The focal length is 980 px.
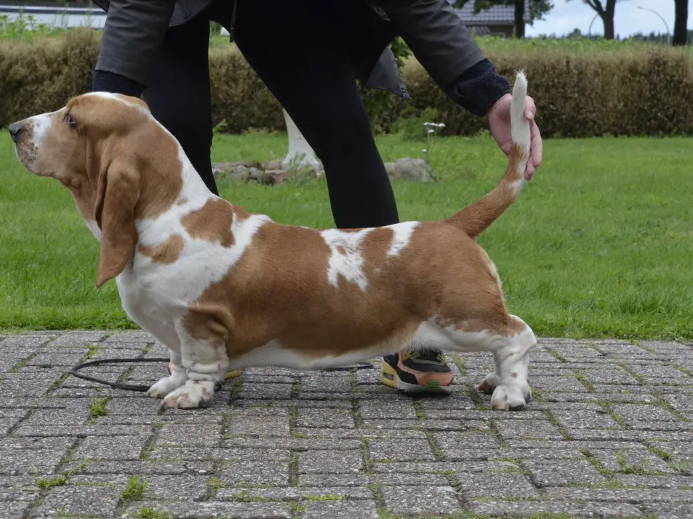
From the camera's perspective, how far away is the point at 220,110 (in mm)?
20289

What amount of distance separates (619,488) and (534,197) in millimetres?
8443

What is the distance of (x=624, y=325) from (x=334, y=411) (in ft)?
7.65

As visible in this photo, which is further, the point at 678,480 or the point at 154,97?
the point at 154,97

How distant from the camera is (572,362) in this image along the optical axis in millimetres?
4473

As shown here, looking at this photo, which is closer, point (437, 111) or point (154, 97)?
point (154, 97)

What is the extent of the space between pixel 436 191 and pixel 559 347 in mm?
6217

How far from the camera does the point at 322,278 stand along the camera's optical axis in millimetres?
3575

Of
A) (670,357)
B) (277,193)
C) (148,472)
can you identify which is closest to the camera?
(148,472)

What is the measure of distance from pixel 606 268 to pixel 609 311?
4.64 feet

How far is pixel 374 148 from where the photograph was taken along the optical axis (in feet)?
13.3

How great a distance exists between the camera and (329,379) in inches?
163

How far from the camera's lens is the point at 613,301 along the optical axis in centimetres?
582

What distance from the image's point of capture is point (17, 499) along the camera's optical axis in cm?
261

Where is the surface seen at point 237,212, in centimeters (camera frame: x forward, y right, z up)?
(368, -41, 18)

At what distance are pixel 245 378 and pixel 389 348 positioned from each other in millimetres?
770

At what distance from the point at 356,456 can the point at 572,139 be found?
18.0m

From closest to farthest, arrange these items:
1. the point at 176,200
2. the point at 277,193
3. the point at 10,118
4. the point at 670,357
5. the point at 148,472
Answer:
the point at 148,472 → the point at 176,200 → the point at 670,357 → the point at 277,193 → the point at 10,118

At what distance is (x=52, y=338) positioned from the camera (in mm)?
4815

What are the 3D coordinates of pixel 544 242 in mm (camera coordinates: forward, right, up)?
(8067, 1627, 142)

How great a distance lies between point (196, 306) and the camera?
3.45m

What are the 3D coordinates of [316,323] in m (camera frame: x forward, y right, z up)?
(3.60, -0.11, -0.23)
